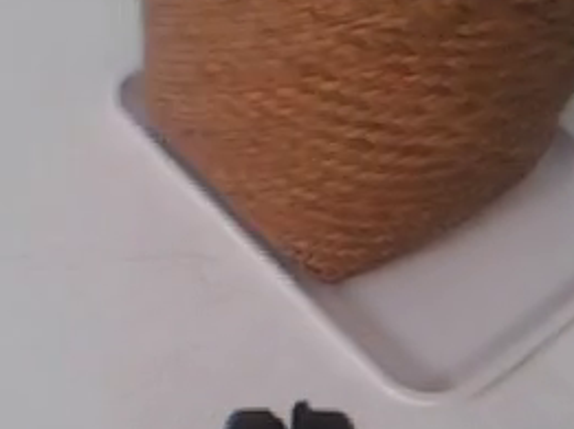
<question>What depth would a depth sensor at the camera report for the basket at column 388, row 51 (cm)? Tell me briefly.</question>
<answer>Seen from the camera, the basket at column 388, row 51 lies at a depth of 35.4cm.</answer>
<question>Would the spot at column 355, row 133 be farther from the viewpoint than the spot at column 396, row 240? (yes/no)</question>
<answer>no</answer>
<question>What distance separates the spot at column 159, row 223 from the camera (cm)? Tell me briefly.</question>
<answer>In camera coordinates, the spot at column 159, row 223 has a depth of 55.2cm.</answer>
